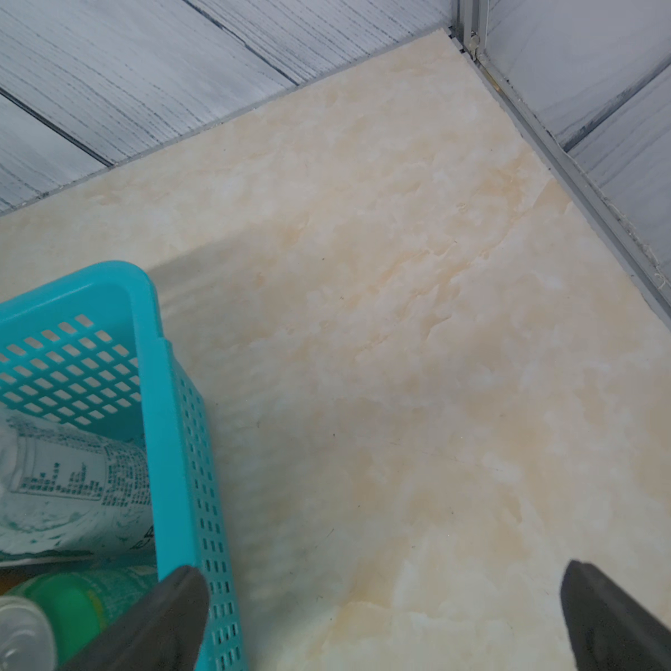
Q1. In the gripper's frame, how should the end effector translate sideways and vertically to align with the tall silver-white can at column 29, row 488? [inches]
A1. left by 5.5in, down by 0.8in

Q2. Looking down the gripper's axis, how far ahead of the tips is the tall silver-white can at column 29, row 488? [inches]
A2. 1.8in

